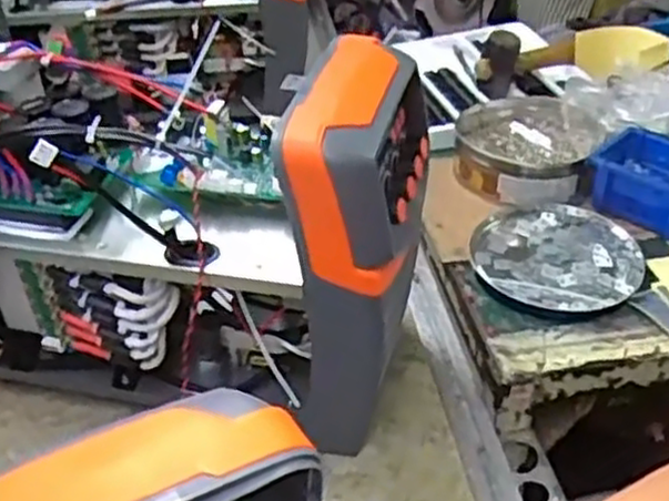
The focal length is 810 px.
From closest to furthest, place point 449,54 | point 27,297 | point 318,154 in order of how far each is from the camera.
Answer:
point 318,154, point 27,297, point 449,54

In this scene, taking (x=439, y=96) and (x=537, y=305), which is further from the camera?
(x=439, y=96)

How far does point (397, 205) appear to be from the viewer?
0.633 meters

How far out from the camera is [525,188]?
101.9 centimetres

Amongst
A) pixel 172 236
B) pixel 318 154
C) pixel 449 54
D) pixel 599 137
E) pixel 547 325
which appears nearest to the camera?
pixel 318 154

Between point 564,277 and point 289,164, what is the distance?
0.466m

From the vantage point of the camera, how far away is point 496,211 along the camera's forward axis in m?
1.039

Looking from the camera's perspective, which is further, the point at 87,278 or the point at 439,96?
the point at 439,96

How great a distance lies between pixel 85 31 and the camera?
3.875 ft

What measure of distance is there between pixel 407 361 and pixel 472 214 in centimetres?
25.1

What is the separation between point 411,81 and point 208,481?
455mm

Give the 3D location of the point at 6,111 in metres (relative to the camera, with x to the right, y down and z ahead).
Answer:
(-0.298, -0.126, 0.730)

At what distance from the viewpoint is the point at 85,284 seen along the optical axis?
70.8 cm

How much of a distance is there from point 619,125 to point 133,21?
2.256 feet

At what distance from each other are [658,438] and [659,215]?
38.9 centimetres

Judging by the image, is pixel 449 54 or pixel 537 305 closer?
pixel 537 305

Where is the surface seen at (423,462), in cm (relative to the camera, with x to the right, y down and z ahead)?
(8.2, 19.6, 74.9)

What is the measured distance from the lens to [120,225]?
67.7 cm

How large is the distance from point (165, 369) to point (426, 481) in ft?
0.869

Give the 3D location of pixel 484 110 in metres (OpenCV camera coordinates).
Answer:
(0.215, -0.201, 1.167)

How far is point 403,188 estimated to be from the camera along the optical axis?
64.7cm

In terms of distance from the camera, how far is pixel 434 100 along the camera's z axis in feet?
3.985

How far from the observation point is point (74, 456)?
338mm
